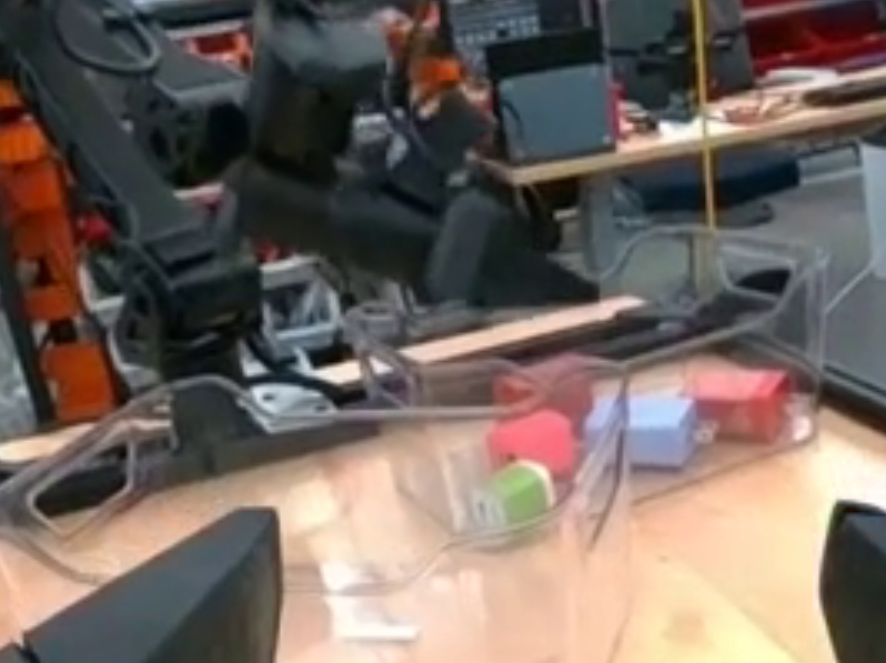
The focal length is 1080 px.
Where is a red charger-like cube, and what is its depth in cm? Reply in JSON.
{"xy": [741, 394], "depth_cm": 62.7}
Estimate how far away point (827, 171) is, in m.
4.160
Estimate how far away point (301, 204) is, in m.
0.575
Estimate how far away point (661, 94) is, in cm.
290.7
